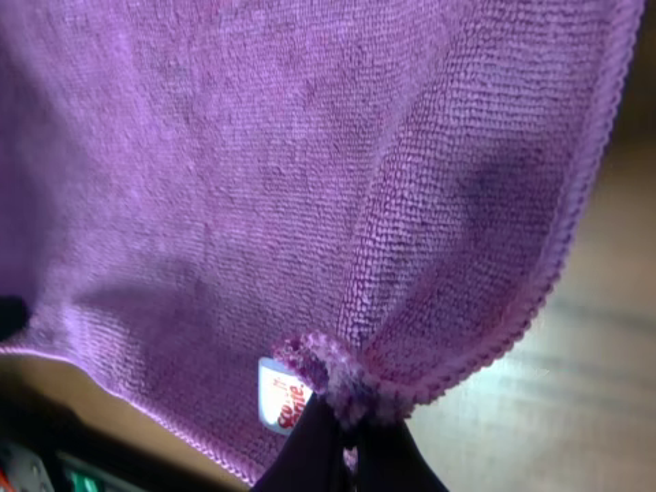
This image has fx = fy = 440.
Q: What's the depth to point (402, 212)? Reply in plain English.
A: From where the picture was taken, point (402, 212) is about 11.2cm away.
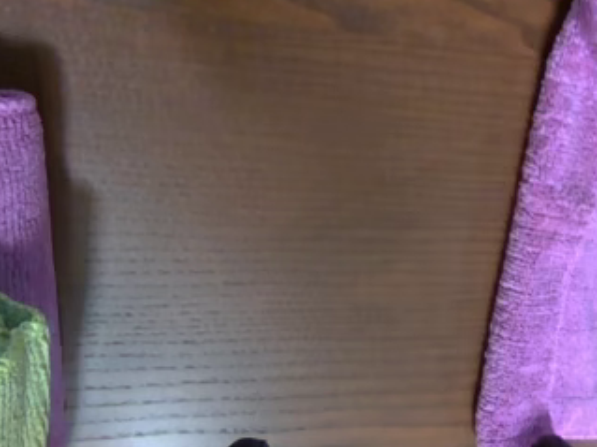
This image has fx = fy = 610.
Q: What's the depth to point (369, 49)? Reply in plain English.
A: From where the picture was taken, point (369, 49) is about 23.0cm away.
